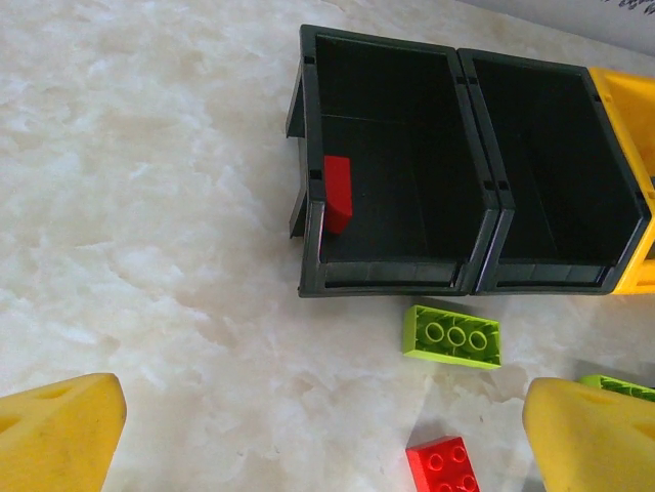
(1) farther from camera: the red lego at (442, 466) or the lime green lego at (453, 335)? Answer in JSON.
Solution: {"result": "lime green lego"}
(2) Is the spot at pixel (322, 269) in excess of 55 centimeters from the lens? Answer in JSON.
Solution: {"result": false}
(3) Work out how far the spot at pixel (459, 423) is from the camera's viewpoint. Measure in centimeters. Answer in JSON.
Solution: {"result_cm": 26.9}
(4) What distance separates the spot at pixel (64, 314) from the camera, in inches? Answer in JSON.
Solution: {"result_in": 9.6}
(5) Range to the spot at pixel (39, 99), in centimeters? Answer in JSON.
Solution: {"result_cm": 29.8}
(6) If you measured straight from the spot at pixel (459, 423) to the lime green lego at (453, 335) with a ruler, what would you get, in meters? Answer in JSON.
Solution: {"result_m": 0.058}
